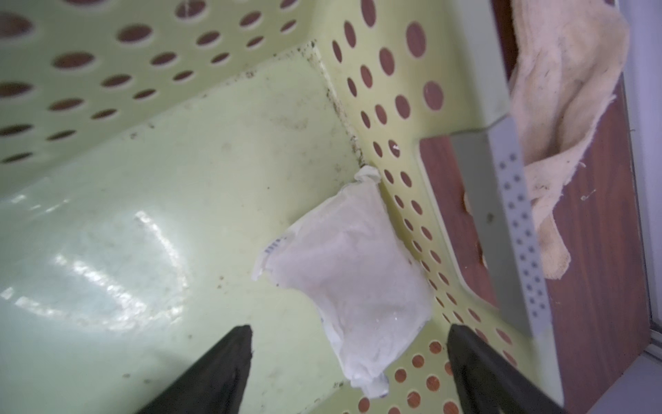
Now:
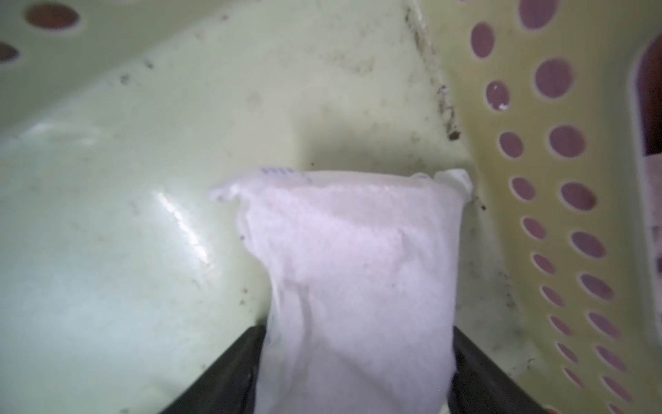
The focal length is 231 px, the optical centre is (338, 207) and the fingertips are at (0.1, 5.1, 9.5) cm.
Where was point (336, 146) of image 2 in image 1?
[286, 176]
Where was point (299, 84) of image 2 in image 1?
[258, 137]
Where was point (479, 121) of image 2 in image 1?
[374, 160]
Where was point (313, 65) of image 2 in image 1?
[266, 125]
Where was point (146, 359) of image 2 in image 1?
[143, 334]
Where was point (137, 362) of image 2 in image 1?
[136, 337]
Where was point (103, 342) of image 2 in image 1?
[109, 323]
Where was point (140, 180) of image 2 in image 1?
[145, 205]
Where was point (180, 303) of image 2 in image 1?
[172, 289]
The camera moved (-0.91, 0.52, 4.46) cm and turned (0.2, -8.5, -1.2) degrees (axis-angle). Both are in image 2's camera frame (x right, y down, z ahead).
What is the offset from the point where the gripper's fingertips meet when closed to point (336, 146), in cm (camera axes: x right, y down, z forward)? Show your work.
Match in image 1: (286, 176)
Lens distortion: small
With the camera's turn undone = (286, 176) rotated by (-0.2, 8.5, 1.2) degrees = (322, 177)
Shift in y = 177 - 146 = 31 px
Pixels from centre = 177 - 207 = -30 px
Depth = (focal length × move down - pixels from centre × move ahead) / shift = (231 × 0.52 - (-30) × 4.46) / 31 = (120.12 - (-133.8)) / 31 = 253.92 / 31 = 8.2 cm
Right of the camera ≈ -0.1 cm
Down from the camera ≈ -2.0 cm
Offset = (right, down, depth) - fingertips = (-0.1, -2.0, 8.2) - (0.1, 5.1, 9.5) = (-0.2, -7.1, -1.3) cm
Between the fingers? no
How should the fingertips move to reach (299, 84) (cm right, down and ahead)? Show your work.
Match in image 1: (258, 137)
Lens distortion: small
With the camera's turn undone = (258, 137) rotated by (-0.2, 8.5, 1.2) degrees = (296, 139)
Shift in y = 139 - 84 = 55 px
Pixels from centre = 139 - 207 = -68 px
Depth = (focal length × move down - pixels from centre × move ahead) / shift = (231 × 0.52 - (-68) × 4.46) / 55 = (120.12 - (-303.28)) / 55 = 423.4 / 55 = 7.7 cm
Right of the camera ≈ -1.3 cm
Down from the camera ≈ -3.8 cm
Offset = (right, down, depth) - fingertips = (-1.3, -3.8, 7.7) - (0.1, 5.1, 9.5) = (-1.4, -8.9, -1.8) cm
Between the fingers? no
